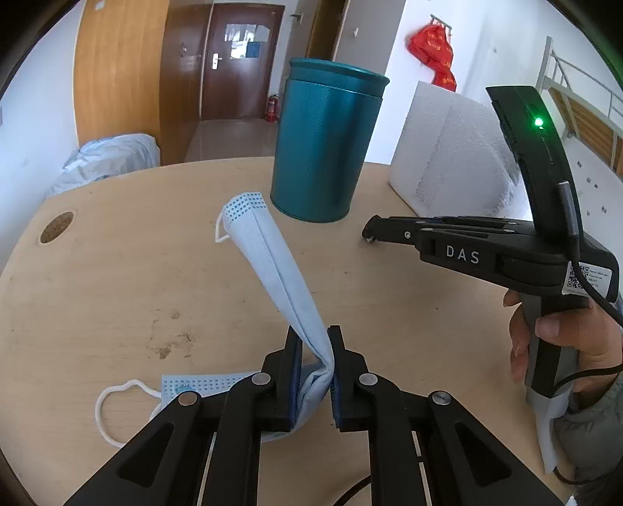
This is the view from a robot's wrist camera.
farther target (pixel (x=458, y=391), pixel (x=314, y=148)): Pixel (x=314, y=148)
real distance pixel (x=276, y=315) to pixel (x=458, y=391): 0.134 m
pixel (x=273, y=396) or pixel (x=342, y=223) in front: Pixel (x=273, y=396)
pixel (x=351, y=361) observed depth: 0.090 m
